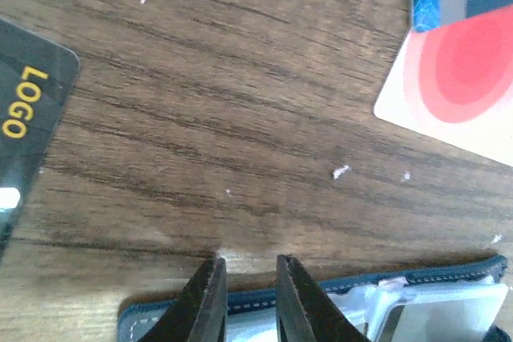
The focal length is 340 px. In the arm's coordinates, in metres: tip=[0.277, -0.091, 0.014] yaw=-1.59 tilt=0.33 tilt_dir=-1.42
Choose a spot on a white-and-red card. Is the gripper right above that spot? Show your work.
White-and-red card: at (454, 88)
Going straight down, the gripper lands at: (243, 260)
Offset right in the picture ≈ 0.067 m
Offset up in the picture ≈ 0.046 m
Picture right, in the arm's axes = (cos(yaw), sin(yaw)) = (cos(-1.59), sin(-1.59)) = (-0.019, -1.000)
Picture up, in the arm's axes = (-sin(yaw), cos(yaw)) = (1.000, -0.019)
Move = offset right × picture right + offset up × picture up = 0.067 × (-0.019, -1.000) + 0.046 × (1.000, -0.019) = (0.045, -0.068) m
Target = tip + move = (0.277, -0.091) + (0.045, -0.068) = (0.322, -0.159) m
Length of the move = √(0.045² + (-0.068)²) = 0.082 m
Lined up (within 0.02 m)? 0.082 ≥ 0.02, so no
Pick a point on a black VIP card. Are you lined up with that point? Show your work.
Black VIP card: at (22, 75)
Going straight down, the gripper lands at: (243, 260)
Offset right in the picture ≈ -0.045 m
Offset up in the picture ≈ 0.057 m
Picture right, in the arm's axes = (cos(yaw), sin(yaw)) = (cos(-1.59), sin(-1.59)) = (-0.019, -1.000)
Picture up, in the arm's axes = (-sin(yaw), cos(yaw)) = (1.000, -0.019)
Move = offset right × picture right + offset up × picture up = -0.045 × (-0.019, -1.000) + 0.057 × (1.000, -0.019) = (0.058, 0.044) m
Target = tip + move = (0.277, -0.091) + (0.058, 0.044) = (0.335, -0.047) m
Length of the move = √(0.058² + 0.044²) = 0.073 m
Lined up (within 0.02 m)? 0.073 ≥ 0.02, so no
